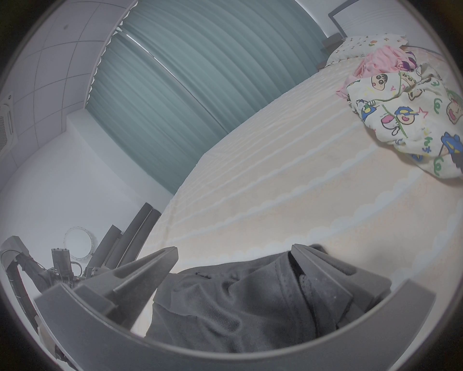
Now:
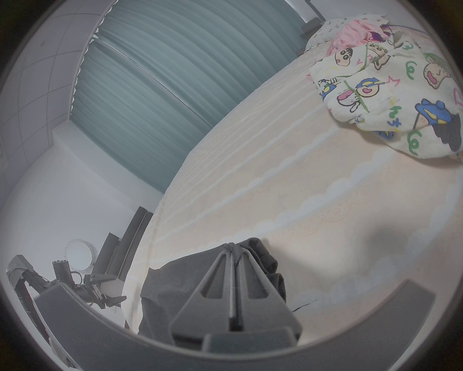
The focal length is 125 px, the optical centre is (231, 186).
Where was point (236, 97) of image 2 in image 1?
[254, 106]
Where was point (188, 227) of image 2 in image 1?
[216, 230]
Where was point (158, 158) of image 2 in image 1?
[170, 157]
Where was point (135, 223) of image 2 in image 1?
[139, 218]
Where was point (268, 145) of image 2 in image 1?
[308, 154]
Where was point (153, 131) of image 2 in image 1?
[168, 129]
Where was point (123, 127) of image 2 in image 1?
[139, 122]
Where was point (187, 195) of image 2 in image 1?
[208, 196]
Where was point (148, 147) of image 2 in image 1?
[162, 145]
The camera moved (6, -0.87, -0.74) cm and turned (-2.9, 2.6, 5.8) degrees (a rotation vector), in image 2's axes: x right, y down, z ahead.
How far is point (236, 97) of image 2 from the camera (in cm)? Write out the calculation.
Same point in image 1: (254, 106)
Lens distortion: too large to triangulate
Depth by eye ≈ 121.4 cm
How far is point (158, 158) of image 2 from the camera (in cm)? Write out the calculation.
Same point in image 1: (170, 157)
Lens distortion: too large to triangulate
Depth by eye ≈ 177.5 cm
